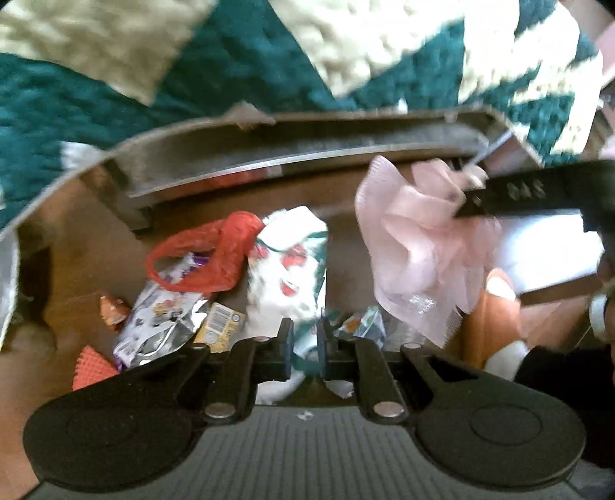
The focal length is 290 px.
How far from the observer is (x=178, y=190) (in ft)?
0.97

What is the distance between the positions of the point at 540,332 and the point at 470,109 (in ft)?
1.39

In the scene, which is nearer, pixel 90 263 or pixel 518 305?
pixel 90 263

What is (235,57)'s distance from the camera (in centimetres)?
13.3

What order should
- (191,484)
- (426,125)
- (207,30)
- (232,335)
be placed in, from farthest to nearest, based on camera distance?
(426,125) > (232,335) > (207,30) > (191,484)

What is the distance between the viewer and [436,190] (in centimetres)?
19.2

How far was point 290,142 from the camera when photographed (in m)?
0.32

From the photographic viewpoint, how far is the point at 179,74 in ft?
0.45

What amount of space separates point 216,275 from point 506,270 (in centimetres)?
51.9

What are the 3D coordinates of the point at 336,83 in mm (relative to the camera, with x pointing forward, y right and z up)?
(178, 22, 122)

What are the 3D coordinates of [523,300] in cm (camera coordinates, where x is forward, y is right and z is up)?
(45.7, 44.4, -9.0)

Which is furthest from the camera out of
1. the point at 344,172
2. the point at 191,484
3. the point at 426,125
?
the point at 344,172

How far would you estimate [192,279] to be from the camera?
1.060 feet

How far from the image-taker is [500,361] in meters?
0.34

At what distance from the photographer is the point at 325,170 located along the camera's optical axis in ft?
1.47

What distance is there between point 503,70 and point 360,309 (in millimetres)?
354

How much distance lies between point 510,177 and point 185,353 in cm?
17.0

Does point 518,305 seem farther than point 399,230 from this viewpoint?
Yes

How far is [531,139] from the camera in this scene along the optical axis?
324mm

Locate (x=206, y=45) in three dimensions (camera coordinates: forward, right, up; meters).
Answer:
(0.119, -0.053, 0.114)

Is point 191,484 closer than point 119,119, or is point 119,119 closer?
point 191,484

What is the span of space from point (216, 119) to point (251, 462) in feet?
0.72

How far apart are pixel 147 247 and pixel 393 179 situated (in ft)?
1.09
